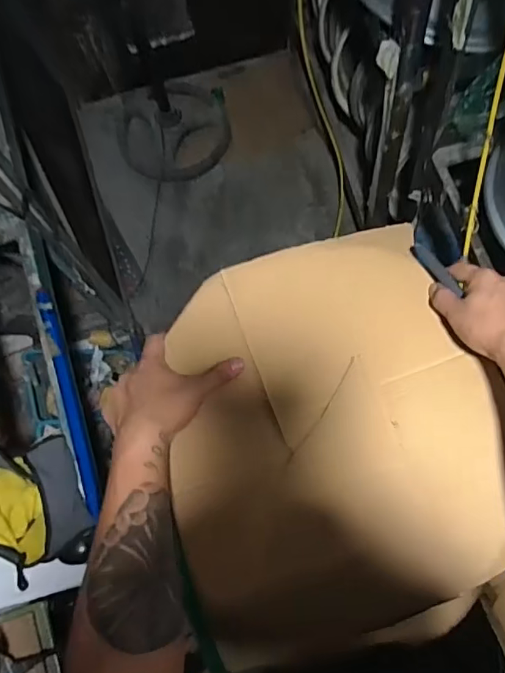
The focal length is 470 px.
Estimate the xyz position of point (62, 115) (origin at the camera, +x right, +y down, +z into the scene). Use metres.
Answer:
(-0.631, -0.718, 2.051)

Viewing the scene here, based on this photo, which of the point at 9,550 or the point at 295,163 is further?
the point at 295,163

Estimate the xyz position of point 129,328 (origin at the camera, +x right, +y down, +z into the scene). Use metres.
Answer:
(-0.372, 0.010, 1.653)

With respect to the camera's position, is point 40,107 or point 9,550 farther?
point 40,107

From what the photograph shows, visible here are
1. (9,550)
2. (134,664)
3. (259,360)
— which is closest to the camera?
(134,664)

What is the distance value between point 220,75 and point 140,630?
7.647 ft

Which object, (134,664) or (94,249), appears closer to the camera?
(134,664)

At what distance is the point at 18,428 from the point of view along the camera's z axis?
1.611m

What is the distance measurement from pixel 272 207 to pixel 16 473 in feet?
4.801

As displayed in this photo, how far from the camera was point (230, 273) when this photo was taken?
1.937 feet

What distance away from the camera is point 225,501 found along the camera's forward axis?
1.578ft

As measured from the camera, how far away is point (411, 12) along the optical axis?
1045 mm

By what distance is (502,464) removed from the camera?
0.442 meters

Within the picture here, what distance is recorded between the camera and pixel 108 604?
0.343m

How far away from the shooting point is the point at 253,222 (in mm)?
2047

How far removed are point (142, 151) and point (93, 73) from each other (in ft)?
1.253

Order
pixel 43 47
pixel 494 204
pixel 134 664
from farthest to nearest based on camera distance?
pixel 43 47 → pixel 494 204 → pixel 134 664

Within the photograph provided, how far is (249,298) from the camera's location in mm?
580

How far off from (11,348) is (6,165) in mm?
828

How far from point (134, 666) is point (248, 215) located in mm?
1883

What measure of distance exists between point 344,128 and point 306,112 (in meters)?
0.329

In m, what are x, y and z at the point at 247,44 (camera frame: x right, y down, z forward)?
(0.026, -1.129, 2.313)

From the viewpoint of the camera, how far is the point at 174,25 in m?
2.170
